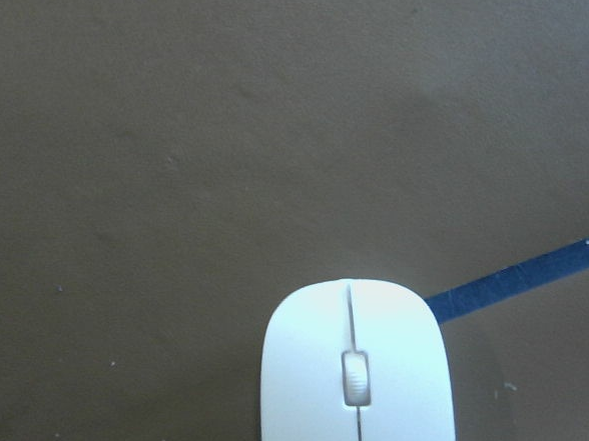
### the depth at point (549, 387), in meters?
0.157 meters

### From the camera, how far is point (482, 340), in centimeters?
15.7 centimeters

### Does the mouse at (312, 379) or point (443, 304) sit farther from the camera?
point (443, 304)

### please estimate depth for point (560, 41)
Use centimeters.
15.5 centimeters

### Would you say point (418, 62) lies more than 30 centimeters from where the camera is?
no

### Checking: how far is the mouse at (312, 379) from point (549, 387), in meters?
0.086 meters

